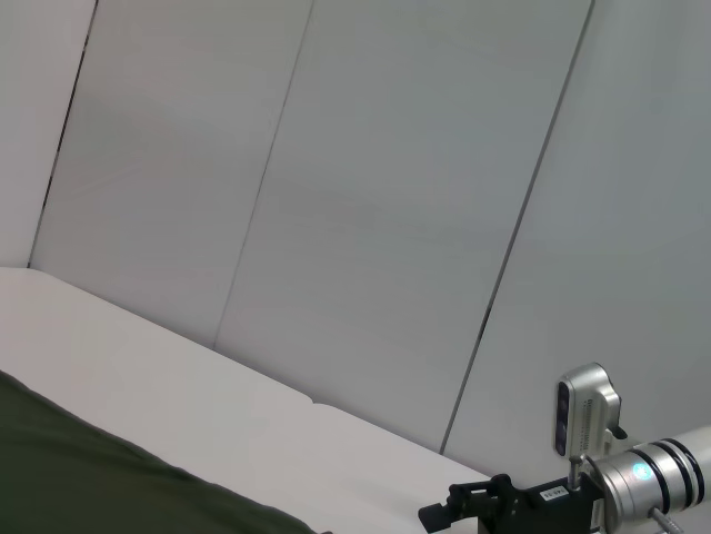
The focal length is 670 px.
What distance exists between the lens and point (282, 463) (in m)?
0.70

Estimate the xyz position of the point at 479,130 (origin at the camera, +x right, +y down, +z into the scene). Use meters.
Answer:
(0.165, -0.177, 0.857)

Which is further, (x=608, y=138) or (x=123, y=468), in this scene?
(x=608, y=138)

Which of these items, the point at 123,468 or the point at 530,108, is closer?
the point at 123,468

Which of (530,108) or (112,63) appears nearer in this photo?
(530,108)

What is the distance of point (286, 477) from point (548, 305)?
38.4cm

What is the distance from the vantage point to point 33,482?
517 millimetres

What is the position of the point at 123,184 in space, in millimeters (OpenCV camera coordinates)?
(-348, -135, 1058)

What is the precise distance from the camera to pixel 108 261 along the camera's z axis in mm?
1077

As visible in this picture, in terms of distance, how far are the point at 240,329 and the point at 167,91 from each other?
374 mm

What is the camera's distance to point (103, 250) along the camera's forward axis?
107.8 cm

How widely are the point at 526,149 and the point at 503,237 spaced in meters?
0.11

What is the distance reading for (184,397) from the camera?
0.79m

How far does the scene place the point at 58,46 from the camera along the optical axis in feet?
3.36

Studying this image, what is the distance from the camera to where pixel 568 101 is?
81.9 centimetres

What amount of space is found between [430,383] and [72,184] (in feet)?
2.13

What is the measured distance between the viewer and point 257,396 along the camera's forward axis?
2.858 feet

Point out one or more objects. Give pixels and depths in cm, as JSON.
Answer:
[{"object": "shirt", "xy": [67, 478], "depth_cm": 53.5}]
